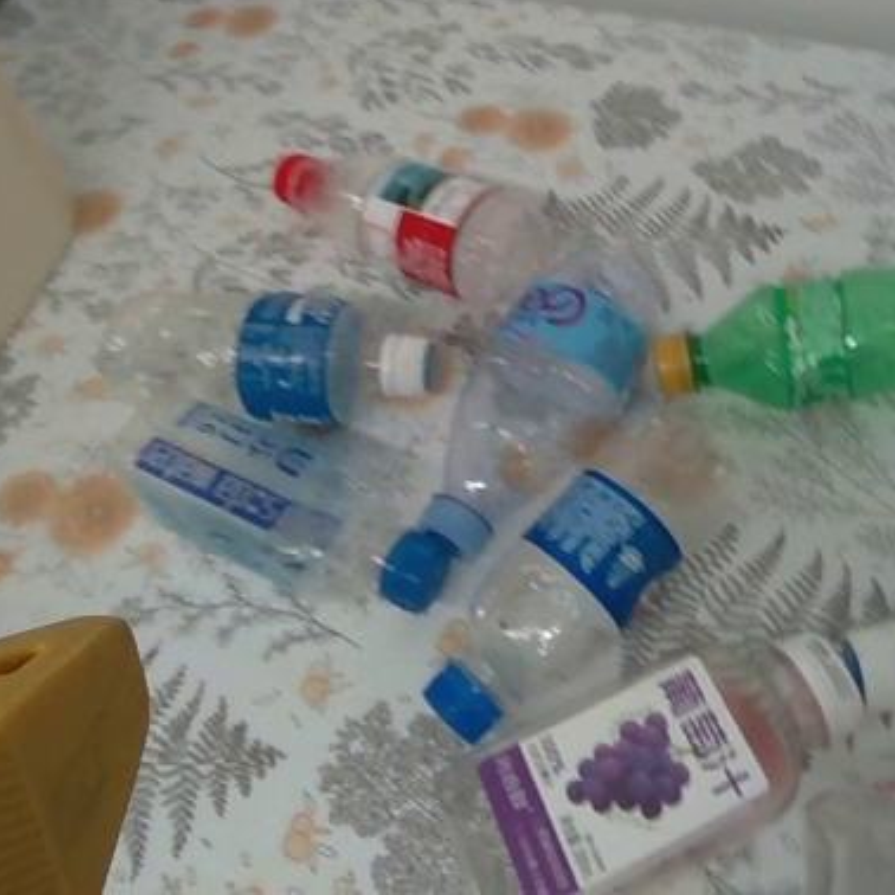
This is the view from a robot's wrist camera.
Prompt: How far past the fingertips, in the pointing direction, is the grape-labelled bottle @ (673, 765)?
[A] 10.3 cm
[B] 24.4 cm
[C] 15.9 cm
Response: C

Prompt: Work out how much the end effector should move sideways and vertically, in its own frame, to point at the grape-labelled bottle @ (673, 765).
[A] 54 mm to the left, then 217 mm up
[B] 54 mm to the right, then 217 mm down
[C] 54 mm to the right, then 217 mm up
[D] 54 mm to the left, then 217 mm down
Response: B

